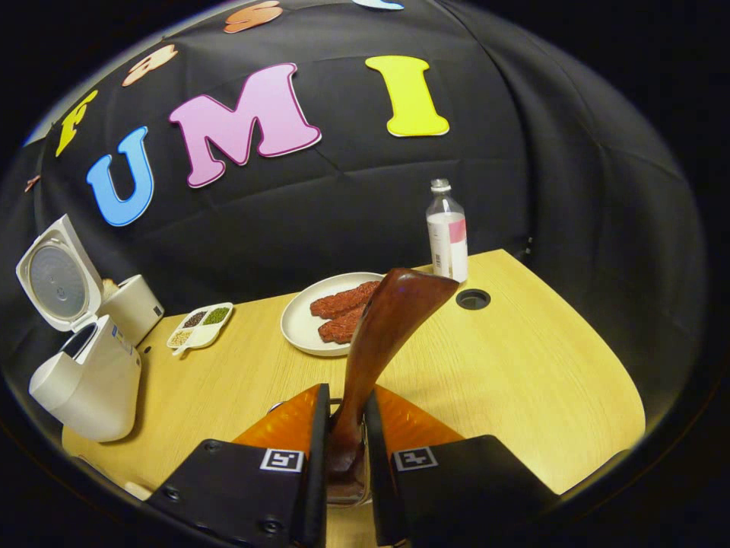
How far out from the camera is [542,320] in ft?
0.852

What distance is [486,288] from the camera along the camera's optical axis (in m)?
0.358

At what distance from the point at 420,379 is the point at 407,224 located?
0.423m

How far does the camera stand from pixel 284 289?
2.025ft

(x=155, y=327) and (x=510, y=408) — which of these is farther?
(x=155, y=327)

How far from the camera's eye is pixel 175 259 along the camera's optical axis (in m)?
0.531

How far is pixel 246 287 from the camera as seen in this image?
1.976 feet

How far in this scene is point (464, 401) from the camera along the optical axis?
0.654 feet

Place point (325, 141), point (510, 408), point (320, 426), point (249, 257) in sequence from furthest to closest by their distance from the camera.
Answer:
1. point (249, 257)
2. point (325, 141)
3. point (510, 408)
4. point (320, 426)

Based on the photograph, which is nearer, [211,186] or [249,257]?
[211,186]

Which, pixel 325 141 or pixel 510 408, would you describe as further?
pixel 325 141

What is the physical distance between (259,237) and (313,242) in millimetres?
134

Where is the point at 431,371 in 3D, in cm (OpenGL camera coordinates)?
(7.6, -12.3, -24.6)

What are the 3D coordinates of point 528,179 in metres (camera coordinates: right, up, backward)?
(0.479, 0.311, -0.537)

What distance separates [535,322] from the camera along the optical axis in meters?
0.262

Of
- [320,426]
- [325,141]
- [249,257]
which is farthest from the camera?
[249,257]

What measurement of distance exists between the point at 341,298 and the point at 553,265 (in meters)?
0.643

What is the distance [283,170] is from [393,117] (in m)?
0.287

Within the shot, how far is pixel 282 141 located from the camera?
0.442 metres

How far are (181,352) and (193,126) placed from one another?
1.932 ft

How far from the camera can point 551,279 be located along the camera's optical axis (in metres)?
0.592

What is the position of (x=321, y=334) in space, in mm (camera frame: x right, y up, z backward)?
(-62, -99, -337)

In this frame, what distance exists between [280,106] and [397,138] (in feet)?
0.921
